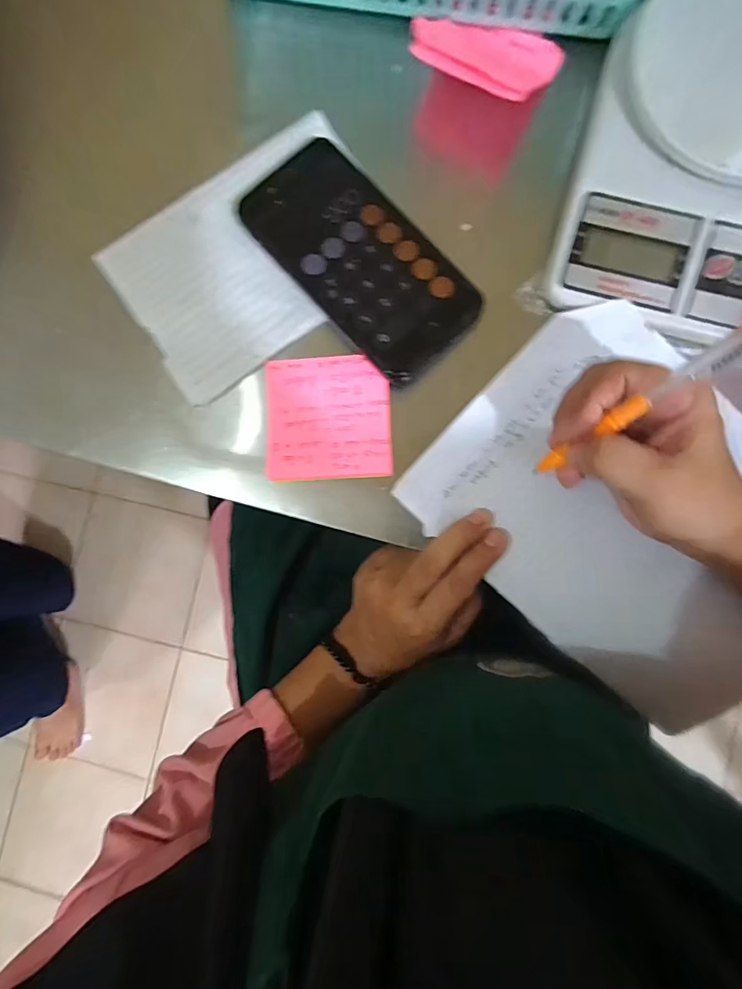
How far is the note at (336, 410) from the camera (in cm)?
28.1
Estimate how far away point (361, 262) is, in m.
0.279
